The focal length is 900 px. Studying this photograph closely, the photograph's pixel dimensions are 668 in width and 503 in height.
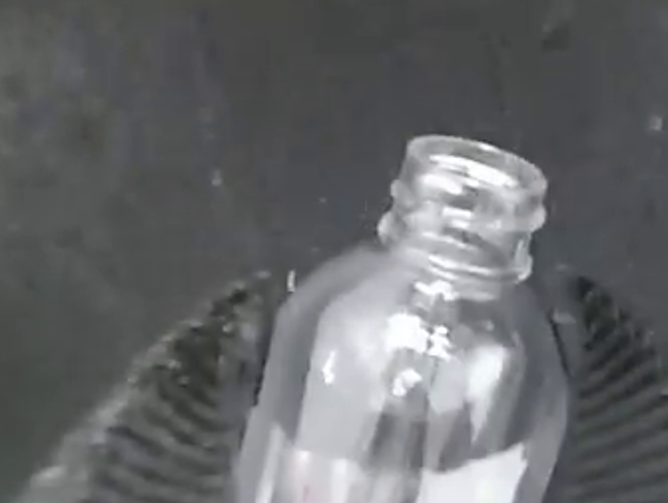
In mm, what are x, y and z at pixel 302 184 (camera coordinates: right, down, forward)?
(-5, -10, 133)

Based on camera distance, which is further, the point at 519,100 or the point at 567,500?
the point at 519,100

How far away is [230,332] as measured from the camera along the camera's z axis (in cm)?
11.0

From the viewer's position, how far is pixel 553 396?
11.0 cm

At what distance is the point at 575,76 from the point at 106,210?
2.81 inches

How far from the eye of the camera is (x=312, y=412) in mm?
107

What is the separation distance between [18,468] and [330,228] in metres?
0.07

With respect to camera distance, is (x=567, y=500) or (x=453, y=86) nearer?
(x=567, y=500)

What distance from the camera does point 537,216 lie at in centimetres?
11.2

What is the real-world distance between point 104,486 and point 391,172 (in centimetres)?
6.0

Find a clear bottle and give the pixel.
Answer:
[409,416]

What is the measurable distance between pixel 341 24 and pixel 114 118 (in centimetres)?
3.6

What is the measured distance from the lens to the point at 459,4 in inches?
4.65

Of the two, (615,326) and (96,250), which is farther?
(96,250)

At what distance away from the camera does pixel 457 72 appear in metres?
0.12

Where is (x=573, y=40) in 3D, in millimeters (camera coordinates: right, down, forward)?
(32, -28, 118)

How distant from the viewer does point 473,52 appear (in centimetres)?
12.1

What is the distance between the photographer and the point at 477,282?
4.28 inches
